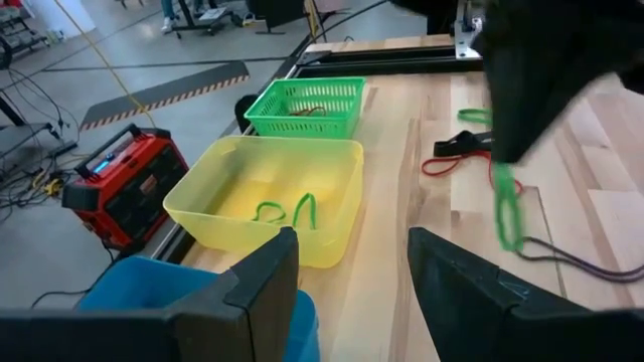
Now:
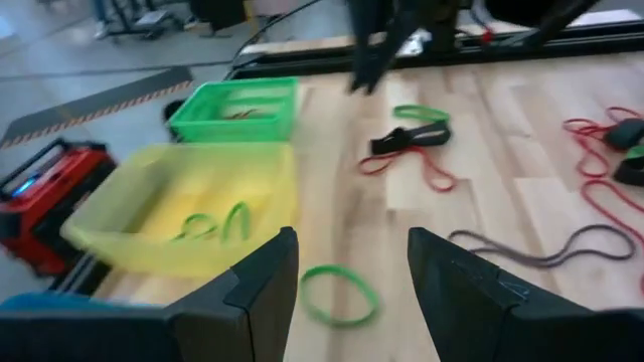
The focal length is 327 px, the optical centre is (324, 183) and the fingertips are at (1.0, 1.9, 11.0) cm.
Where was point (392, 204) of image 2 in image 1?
[457, 206]
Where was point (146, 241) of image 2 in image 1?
[224, 223]
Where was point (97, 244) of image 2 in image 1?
[183, 222]
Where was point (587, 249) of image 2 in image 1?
out of view
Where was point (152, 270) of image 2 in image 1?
[229, 249]
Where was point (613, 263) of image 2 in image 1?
out of view
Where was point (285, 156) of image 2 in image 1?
[352, 153]
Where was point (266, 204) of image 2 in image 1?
[333, 198]
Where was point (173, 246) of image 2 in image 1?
[248, 229]
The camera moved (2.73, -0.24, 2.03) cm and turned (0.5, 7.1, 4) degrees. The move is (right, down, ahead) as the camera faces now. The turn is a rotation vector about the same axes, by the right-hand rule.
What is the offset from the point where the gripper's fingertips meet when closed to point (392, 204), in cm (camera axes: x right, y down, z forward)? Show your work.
In image 1: (457, 206)
Lens distortion: small
Corrected for the turn = (457, 206) rotated by (-0.5, -7.1, -4) degrees = (413, 200)
Shift in x = 413 - 392 = 21 px
Pixels from centre = 413 - 324 = 89 px
Depth = (focal length · move right - pixels from centre · move ahead) / shift = (327 · 2.73 - 89 · 2.03) / 21 = (892.71 - 180.67) / 21 = 712.04 / 21 = 33.9 cm
Right of the camera = (x - centre x) · depth / focal length = (392 - 324) · 33.9 / 327 = 7.0 cm
Down from the camera = (y - centre y) · depth / focal length = (204 - 183) · 33.9 / 327 = 2.2 cm
Offset = (right, down, depth) - fingertips = (7.0, 2.2, 33.9) - (1.0, 1.9, 11.0) = (6.0, 0.3, 22.9) cm
Between the fingers? no
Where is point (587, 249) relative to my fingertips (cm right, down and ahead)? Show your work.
In image 1: out of view, so can't triangulate
Depth ≈ 26.7 cm
Right of the camera ≈ 21.7 cm
Down from the camera ≈ 5.5 cm
Offset = (right, down, depth) - fingertips = (21.7, 5.5, 26.7) - (1.0, 1.9, 11.0) = (20.7, 3.6, 15.7) cm
Between the fingers? no
